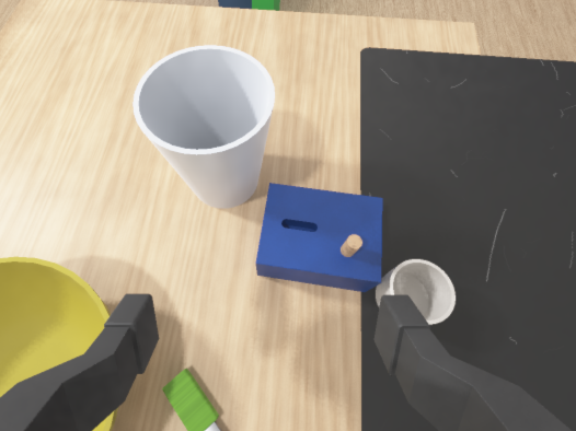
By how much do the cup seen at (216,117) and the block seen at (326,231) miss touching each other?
0.012 m
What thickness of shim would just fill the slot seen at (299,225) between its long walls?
0.007 m
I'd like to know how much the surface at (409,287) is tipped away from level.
0°
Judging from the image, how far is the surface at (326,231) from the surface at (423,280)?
0.080 m
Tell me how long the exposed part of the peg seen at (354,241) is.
0.018 m
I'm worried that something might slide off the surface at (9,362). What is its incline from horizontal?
0°
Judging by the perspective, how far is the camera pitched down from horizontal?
67°
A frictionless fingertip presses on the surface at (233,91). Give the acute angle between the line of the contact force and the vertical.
82°
